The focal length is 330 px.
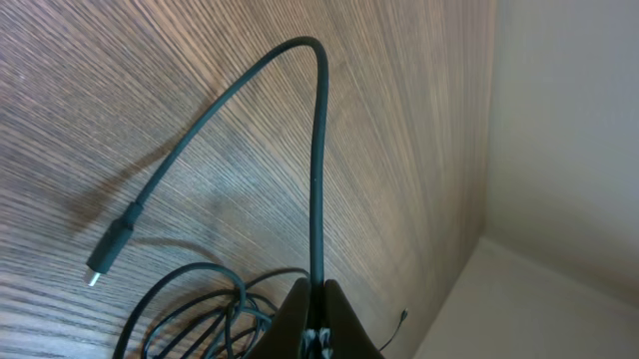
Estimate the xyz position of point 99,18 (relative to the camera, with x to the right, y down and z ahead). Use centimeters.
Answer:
(-8.8, -6.5, 12.8)

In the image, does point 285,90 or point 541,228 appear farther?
point 541,228

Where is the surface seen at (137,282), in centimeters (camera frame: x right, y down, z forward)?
(-10.5, 5.9, 18.5)

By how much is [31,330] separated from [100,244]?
0.160ft

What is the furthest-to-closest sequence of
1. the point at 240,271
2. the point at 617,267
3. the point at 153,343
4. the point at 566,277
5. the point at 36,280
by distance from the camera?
the point at 566,277
the point at 617,267
the point at 240,271
the point at 153,343
the point at 36,280

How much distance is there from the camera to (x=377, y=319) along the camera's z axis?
54.5 centimetres

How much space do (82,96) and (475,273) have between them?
1.091 m

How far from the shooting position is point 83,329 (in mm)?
171

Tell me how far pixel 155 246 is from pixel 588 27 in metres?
0.526

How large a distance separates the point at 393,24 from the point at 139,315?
0.285m

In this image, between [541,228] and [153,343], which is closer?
[153,343]

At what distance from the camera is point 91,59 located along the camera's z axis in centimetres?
13.1

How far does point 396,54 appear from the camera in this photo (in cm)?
29.3

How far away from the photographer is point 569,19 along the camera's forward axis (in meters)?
0.399

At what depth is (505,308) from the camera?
0.921 m

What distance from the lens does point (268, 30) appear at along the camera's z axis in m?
0.187

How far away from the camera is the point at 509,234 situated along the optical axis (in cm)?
91.8
